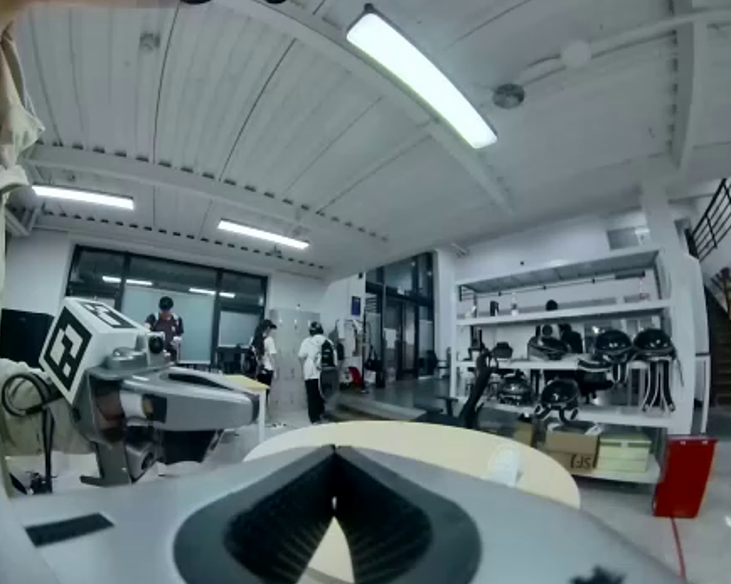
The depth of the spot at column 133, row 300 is 3.16 meters.
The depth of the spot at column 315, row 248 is 4.19 meters.
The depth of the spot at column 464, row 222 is 3.23 meters.
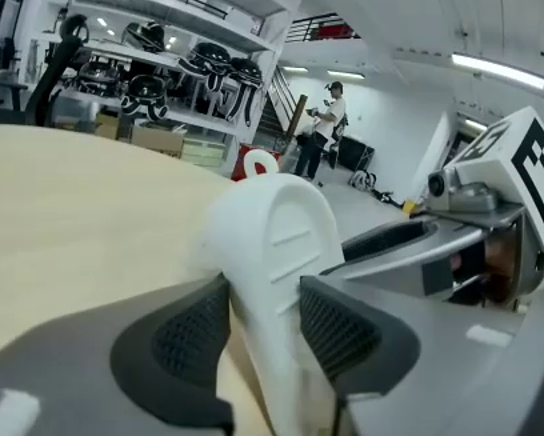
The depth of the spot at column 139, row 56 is 0.96 meters.
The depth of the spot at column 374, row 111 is 4.25 meters.
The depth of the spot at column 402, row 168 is 3.98 meters.
